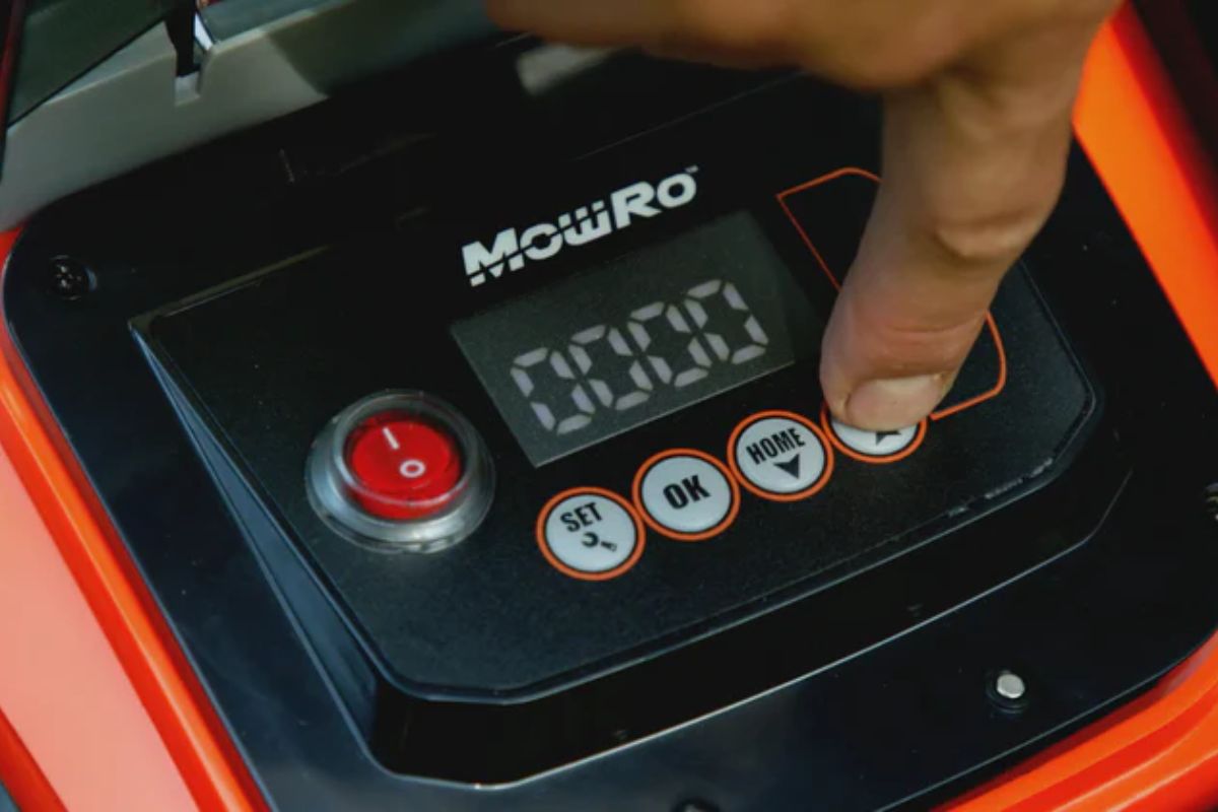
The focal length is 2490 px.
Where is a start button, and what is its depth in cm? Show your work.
Pixel: (401, 472)
Edge pixels: (311, 460), (493, 487)
Size in the image = √((493 - 311)² + (487 - 460)²) = 184 px
Real size ≈ 2.5 cm
Depth = focal length × real size / size in the image = 2490 × 2.5 / 184 = 33.8 cm
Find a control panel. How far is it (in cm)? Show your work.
Pixel: (599, 414)
Edge pixels: (219, 435), (1089, 385)
Size in the image = √((1089 - 219)² + (435 - 385)²) = 871 px
Real size ≈ 12.0 cm
Depth = focal length × real size / size in the image = 2490 × 12.0 / 871 = 34.3 cm
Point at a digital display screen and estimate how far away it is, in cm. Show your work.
Pixel: (639, 337)
Edge pixels: (486, 389), (797, 286)
Size in the image = √((797 - 486)² + (389 - 286)²) = 328 px
Real size ≈ 4.6 cm
Depth = focal length × real size / size in the image = 2490 × 4.6 / 328 = 34.9 cm
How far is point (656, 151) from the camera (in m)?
0.361
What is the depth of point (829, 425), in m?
0.345
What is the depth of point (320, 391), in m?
0.340
